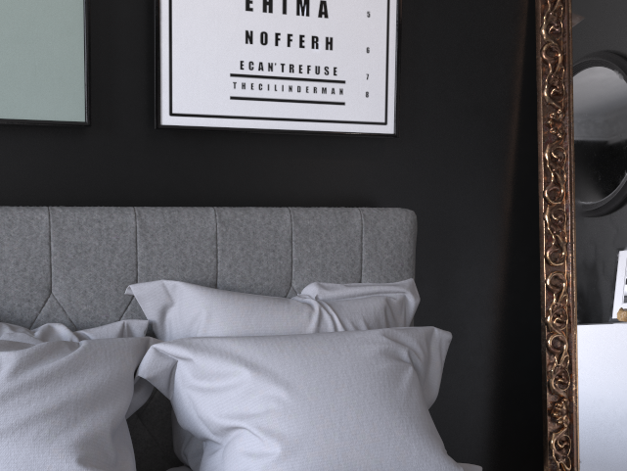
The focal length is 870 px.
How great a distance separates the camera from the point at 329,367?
2040mm

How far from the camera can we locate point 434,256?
2.93 metres

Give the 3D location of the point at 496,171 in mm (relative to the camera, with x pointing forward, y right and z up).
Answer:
(3016, 626, 216)

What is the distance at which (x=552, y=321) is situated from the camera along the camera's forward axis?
2970 millimetres

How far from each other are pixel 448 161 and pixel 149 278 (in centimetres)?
113

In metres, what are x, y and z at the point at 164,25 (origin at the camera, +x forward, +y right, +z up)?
(2.48, -0.42, 0.59)

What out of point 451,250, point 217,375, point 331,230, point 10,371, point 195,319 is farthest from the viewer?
point 451,250

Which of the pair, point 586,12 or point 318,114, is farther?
point 586,12

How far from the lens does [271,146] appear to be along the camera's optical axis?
105 inches

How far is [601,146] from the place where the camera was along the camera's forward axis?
3085 mm

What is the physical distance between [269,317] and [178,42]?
0.84 m

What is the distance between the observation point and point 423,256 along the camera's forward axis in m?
2.92

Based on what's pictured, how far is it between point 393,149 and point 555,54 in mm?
670

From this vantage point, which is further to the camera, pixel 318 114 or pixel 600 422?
pixel 600 422

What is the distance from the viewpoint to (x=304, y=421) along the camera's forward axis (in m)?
1.92

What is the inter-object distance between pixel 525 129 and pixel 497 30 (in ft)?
1.15

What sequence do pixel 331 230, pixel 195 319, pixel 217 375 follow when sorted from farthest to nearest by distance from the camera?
pixel 331 230 → pixel 195 319 → pixel 217 375

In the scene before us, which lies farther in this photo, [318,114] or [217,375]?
[318,114]

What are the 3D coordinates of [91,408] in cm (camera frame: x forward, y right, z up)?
(184, -48, -37)

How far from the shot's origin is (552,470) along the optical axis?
9.67 ft

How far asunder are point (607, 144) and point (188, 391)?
6.00ft

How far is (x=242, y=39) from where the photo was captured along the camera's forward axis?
2.57 m

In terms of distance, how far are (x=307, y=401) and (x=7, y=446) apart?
0.66 meters
